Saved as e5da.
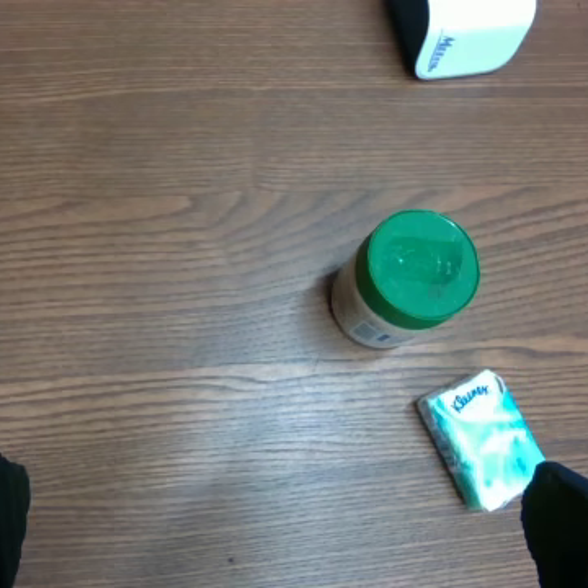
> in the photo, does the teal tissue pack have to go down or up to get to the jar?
up
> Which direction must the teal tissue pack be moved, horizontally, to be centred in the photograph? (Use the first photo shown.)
left
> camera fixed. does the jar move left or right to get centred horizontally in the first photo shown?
left
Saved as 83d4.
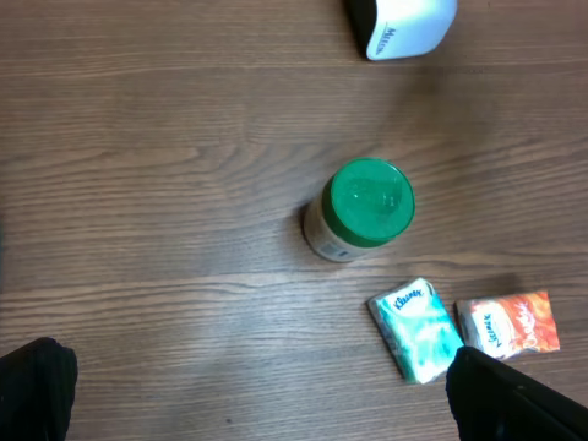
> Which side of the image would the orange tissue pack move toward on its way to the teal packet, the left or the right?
left
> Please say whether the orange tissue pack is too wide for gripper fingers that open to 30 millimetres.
yes
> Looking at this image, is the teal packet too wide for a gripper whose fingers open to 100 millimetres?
no
